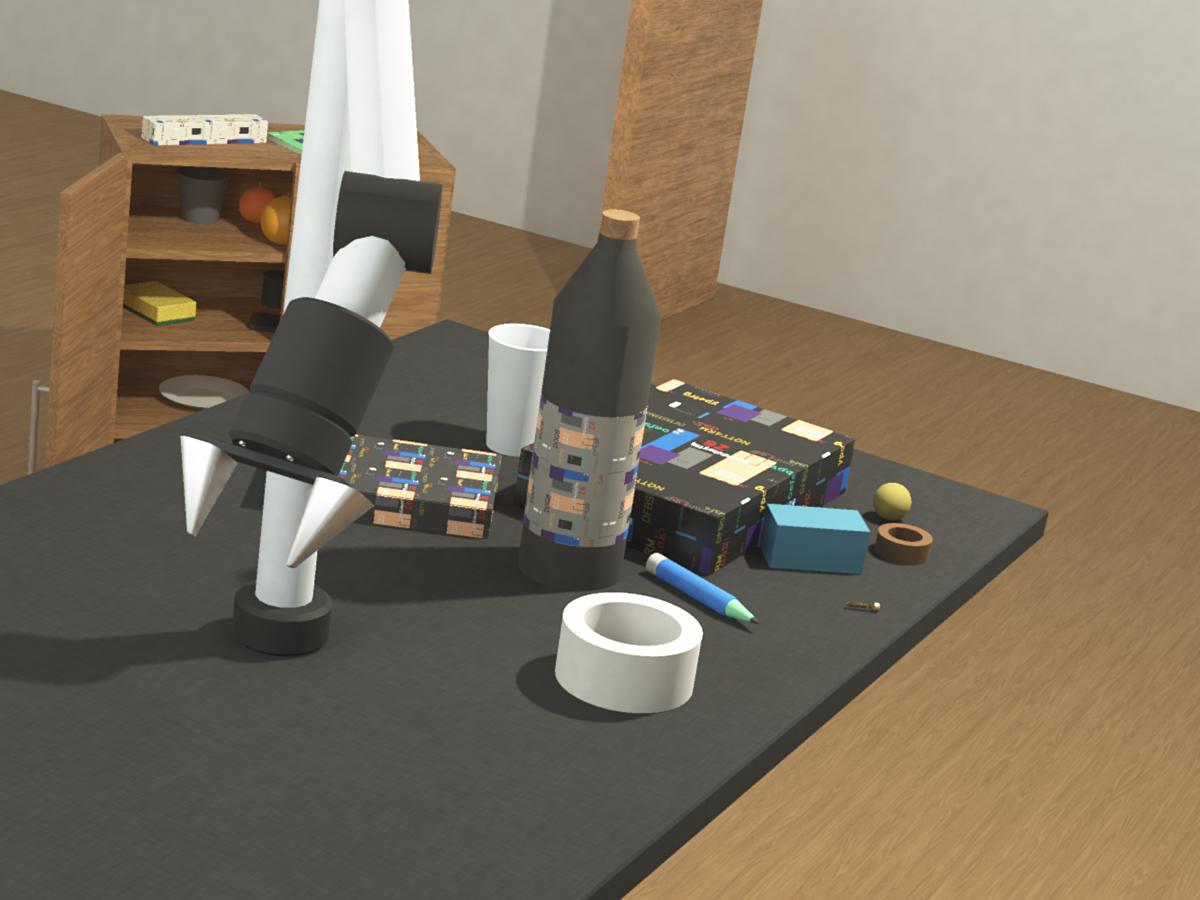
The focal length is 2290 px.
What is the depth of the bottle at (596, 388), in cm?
190.1
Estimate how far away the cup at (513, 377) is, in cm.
220.3
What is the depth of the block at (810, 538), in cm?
200.9
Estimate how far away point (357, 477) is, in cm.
199.0
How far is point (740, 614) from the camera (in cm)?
187.7
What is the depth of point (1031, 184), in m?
5.46
